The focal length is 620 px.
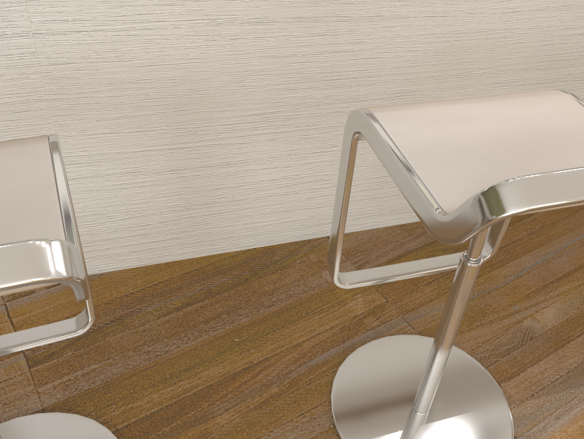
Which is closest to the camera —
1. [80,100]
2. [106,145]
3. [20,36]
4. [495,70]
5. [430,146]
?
[430,146]

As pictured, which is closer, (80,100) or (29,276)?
(29,276)

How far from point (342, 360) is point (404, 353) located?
6.2 inches

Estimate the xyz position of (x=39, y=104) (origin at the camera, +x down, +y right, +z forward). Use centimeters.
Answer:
(-25, -54, 135)

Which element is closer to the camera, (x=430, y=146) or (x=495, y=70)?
(x=430, y=146)

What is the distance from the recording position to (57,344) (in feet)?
4.98

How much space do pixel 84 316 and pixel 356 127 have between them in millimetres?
623

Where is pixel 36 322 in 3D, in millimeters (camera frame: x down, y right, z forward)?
(256, -633, 1562)

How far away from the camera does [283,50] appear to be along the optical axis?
1.43 metres

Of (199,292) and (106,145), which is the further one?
(199,292)

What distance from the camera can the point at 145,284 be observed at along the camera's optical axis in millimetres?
1679

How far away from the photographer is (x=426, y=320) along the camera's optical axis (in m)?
1.64

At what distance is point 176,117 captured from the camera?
1460mm

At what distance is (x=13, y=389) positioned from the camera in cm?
142

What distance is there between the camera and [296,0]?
1.36 meters

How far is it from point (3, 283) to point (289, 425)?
0.96 meters

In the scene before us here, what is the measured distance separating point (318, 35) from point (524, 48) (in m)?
0.59

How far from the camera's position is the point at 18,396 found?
1405 mm

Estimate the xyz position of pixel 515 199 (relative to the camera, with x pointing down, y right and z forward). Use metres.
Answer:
(-0.02, 0.25, 0.68)

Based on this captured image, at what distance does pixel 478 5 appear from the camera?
4.92 feet

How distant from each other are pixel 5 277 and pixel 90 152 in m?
0.96

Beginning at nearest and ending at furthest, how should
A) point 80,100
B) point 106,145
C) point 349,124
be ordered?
point 349,124, point 80,100, point 106,145

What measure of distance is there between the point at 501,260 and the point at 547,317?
23cm
